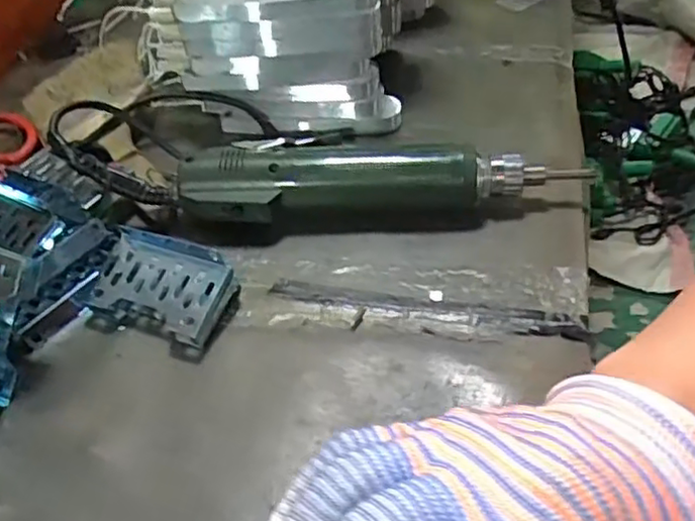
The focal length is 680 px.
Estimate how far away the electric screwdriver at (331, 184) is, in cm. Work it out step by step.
Opposite edges: (81, 174), (595, 174)
Real span across the line of sight ≈ 31.2 cm
Apparent span = 595 - 81 = 514 px
Depth = focal length * real span / apparent span = 680 * 31.2 / 514 = 41.3 cm
